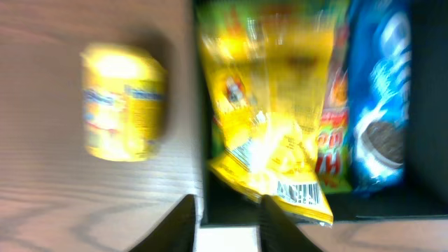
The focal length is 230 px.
Prompt: How far in the gripper's pointing direction does the box located at <411, 201> lie beyond the fingertips? [cm]
Response: 6.8 cm ahead.

Prompt: How much reach is still needed along the approach axis to get level with the blue packet located at <380, 26>? [cm]
Response: It's 13.7 cm.

Prompt: The box located at <411, 201> sits on which side of the fingers, left or right?
Response: I'd say right.

Prompt: In the end effector's frame, what is the left/right and up/down move toward the blue packet located at <380, 26>? [cm]
Response: Move 13.1 cm right and 6.4 cm up to align with the blue packet located at <380, 26>.

